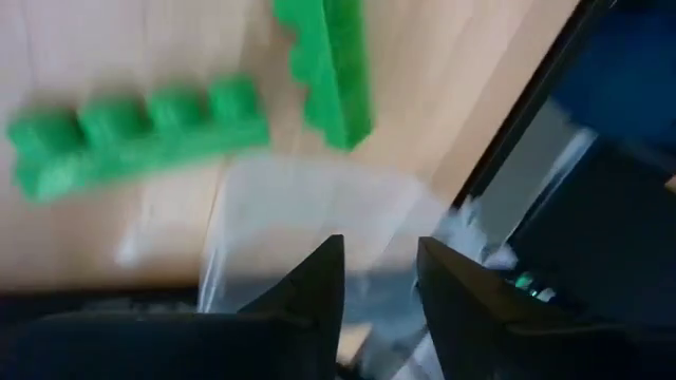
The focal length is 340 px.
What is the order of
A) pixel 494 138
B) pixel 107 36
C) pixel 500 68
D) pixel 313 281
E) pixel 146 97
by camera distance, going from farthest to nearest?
1. pixel 494 138
2. pixel 500 68
3. pixel 146 97
4. pixel 107 36
5. pixel 313 281

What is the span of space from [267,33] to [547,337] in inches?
7.84

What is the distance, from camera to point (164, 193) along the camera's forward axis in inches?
9.26

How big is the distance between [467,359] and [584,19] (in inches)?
11.77

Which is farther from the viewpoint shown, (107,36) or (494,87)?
(494,87)

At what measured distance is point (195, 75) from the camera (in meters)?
0.20

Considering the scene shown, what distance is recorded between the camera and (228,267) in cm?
30.0

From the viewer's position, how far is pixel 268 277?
328mm

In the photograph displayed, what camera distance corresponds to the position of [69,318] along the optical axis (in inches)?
1.42

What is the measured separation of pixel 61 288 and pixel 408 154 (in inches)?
11.37

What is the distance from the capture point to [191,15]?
177mm

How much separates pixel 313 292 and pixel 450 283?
32 millimetres

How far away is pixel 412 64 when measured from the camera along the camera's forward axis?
0.24 meters

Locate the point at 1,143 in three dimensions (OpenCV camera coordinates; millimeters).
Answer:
(-184, -27, 183)

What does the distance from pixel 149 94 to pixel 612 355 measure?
222 mm

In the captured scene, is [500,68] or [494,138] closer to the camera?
[500,68]

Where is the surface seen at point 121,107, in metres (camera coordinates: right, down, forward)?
(-0.115, -0.045, 0.178)

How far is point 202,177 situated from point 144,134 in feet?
0.20

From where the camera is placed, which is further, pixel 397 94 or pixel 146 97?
pixel 397 94

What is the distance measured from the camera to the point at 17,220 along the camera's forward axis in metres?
0.21

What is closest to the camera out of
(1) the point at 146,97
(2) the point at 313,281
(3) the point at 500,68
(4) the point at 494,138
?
(2) the point at 313,281

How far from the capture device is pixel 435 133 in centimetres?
28.9

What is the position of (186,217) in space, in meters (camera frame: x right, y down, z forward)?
(-0.115, 0.018, 0.253)
